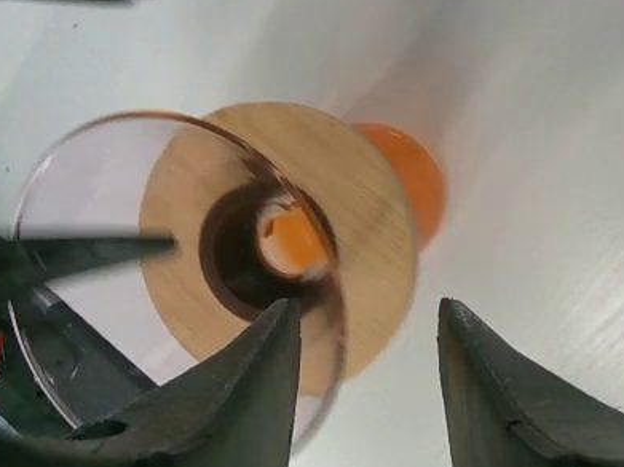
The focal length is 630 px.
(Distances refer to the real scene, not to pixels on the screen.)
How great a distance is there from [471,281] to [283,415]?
0.885 feet

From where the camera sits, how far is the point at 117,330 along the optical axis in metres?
0.473

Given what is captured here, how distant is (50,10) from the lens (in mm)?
442

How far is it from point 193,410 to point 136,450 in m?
0.018

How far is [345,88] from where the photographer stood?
1.233ft

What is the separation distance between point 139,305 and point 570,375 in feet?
0.971

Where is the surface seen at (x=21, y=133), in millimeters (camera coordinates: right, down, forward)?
(-209, -73, 471)

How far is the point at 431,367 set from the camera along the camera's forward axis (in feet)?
1.274

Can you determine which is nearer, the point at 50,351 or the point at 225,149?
the point at 225,149

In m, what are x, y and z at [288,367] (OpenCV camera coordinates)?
(-0.005, 0.026, 0.126)

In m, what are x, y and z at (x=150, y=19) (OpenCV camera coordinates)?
(-0.104, -0.139, 0.415)

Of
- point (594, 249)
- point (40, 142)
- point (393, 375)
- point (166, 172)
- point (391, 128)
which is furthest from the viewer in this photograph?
point (40, 142)

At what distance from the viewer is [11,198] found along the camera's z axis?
1.595 ft

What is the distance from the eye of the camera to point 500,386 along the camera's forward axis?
88mm

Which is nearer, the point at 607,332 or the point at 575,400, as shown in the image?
the point at 575,400

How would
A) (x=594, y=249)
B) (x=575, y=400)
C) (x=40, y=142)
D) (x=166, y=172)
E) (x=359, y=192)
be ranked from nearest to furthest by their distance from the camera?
(x=575, y=400), (x=359, y=192), (x=166, y=172), (x=594, y=249), (x=40, y=142)

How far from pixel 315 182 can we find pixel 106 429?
0.173m

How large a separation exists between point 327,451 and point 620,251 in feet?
0.760

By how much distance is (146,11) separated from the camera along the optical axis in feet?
1.362

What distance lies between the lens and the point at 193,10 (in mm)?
403

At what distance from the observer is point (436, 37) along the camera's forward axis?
35.1cm

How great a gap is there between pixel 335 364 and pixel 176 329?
0.073 metres

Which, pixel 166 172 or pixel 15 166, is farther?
pixel 15 166
